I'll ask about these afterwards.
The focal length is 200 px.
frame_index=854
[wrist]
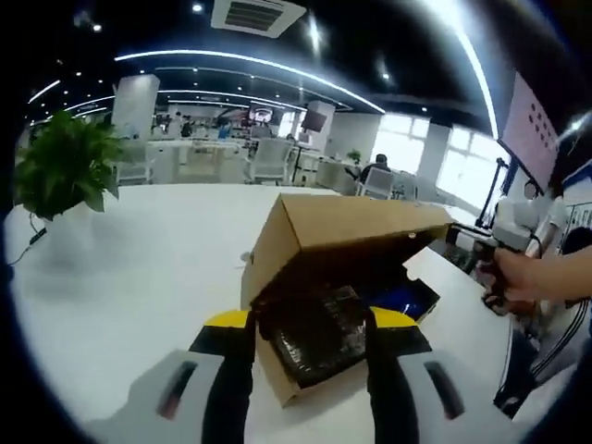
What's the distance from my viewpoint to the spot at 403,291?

around 32 centimeters

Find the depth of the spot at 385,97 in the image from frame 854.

around 381 centimeters

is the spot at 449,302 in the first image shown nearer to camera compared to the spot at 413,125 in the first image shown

yes

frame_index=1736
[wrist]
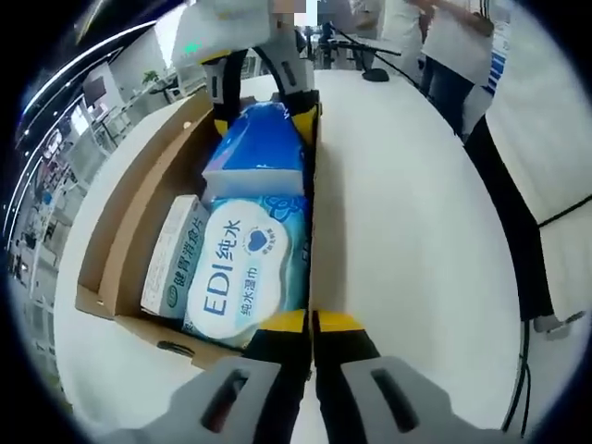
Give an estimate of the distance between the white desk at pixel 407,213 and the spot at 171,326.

around 27 centimeters

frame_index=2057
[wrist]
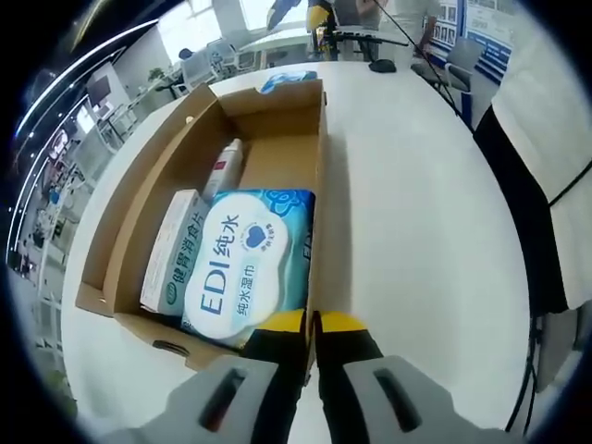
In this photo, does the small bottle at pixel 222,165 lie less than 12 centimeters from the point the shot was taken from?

no

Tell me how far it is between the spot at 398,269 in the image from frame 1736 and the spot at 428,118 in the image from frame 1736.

around 37 centimeters

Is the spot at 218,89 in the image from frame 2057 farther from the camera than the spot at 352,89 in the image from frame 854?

no

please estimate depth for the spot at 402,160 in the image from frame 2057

around 23 centimeters

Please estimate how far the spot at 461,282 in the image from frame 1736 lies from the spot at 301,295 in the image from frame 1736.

around 18 centimeters

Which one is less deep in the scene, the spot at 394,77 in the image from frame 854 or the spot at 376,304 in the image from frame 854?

the spot at 376,304 in the image from frame 854

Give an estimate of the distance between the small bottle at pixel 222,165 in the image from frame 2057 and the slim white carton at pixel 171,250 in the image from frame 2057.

around 13 centimeters

